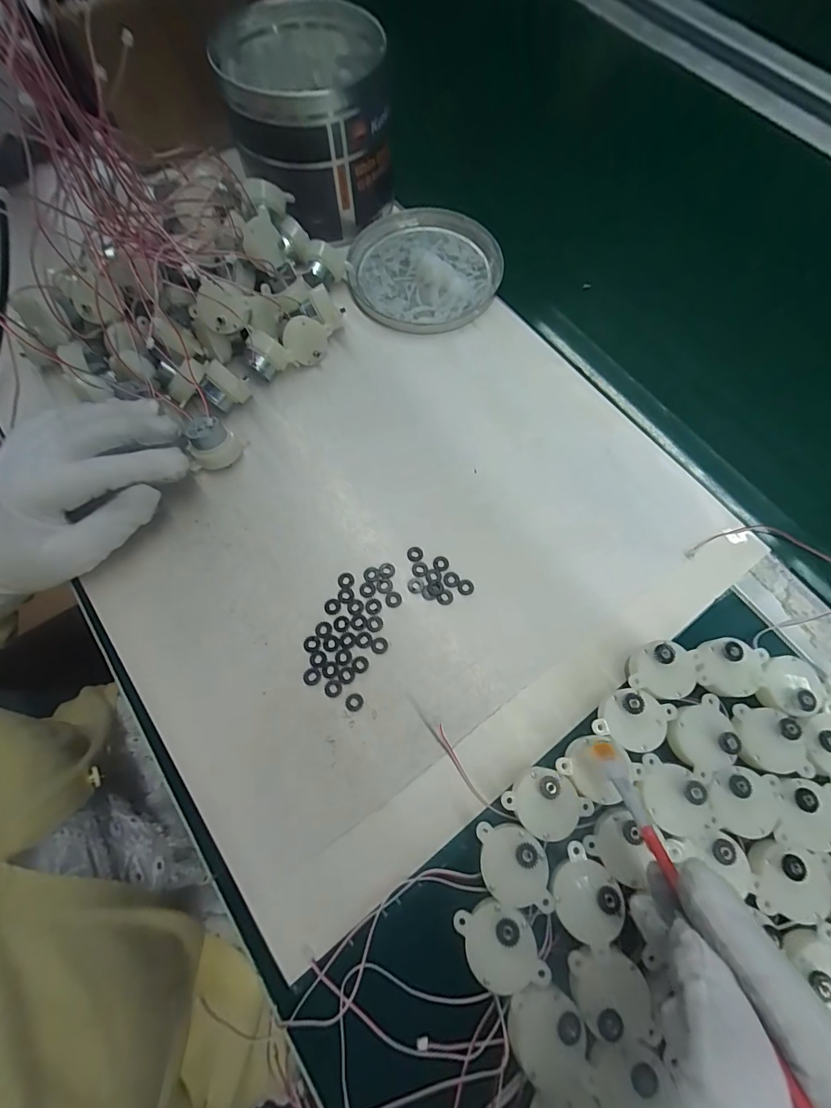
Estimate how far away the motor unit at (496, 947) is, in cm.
20.5
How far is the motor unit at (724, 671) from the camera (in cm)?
24.7
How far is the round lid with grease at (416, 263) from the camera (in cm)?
37.3
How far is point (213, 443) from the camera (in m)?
0.280
